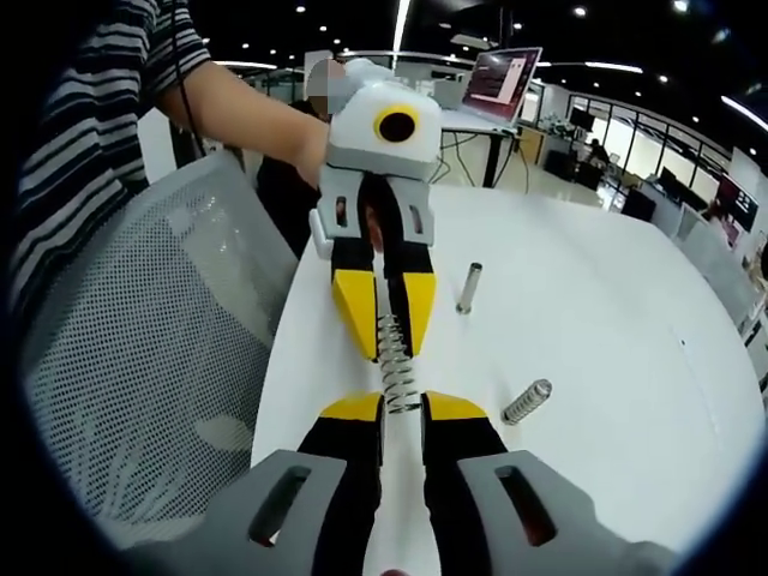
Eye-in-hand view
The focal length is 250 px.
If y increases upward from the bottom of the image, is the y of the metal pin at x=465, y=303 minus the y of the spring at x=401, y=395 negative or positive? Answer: Positive
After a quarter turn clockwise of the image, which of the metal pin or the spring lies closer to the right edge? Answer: The metal pin
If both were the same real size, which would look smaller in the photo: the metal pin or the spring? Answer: The metal pin
